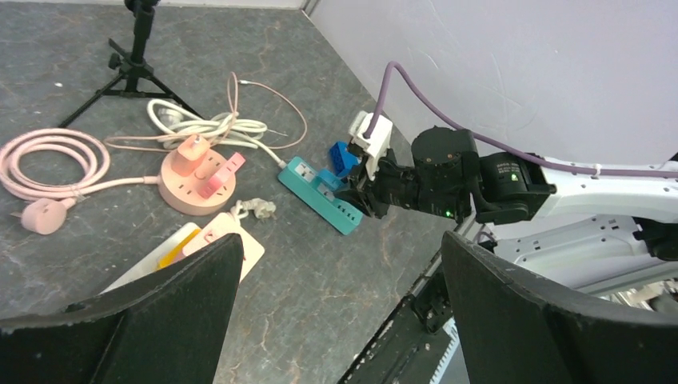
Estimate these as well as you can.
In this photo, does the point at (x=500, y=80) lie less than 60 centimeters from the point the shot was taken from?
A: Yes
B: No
B
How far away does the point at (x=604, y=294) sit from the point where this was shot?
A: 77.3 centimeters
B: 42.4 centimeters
A
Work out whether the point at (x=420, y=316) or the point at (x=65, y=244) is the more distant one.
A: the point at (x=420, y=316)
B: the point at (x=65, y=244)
A
